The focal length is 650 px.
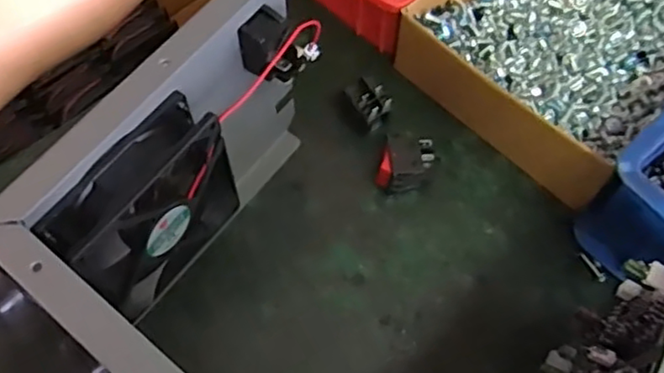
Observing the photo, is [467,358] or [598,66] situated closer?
[467,358]

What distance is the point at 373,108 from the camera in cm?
41.6

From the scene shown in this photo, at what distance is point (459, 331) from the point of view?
0.368 metres

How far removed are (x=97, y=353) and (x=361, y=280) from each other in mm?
199

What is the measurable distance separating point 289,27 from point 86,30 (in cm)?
9.8

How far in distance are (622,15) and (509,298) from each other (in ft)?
0.725

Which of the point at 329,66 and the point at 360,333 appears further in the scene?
the point at 329,66

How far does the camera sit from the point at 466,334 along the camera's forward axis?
36.7 cm

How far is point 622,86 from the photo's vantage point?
415 millimetres

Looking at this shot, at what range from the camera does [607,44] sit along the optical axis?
441mm

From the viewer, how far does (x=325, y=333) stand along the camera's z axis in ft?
1.206

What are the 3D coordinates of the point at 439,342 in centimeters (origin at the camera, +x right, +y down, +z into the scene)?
(6.1, 8.8, 36.6)

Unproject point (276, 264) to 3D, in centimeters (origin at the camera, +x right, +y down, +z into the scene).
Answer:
(-3.3, 4.7, 38.6)

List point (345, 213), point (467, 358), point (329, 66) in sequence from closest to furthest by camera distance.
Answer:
1. point (467, 358)
2. point (345, 213)
3. point (329, 66)

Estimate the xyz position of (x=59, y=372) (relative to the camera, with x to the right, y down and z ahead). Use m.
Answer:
(-0.151, 0.103, 0.350)

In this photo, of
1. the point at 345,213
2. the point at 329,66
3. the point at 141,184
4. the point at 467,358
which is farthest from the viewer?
the point at 329,66

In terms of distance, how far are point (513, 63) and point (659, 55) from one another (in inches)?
3.80

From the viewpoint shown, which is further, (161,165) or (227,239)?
(227,239)

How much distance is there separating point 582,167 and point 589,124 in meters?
0.042

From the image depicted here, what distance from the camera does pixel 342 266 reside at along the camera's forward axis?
38.7 centimetres

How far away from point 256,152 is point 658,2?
0.963 ft

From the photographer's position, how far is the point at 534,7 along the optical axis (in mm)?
443

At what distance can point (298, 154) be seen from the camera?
42.2cm
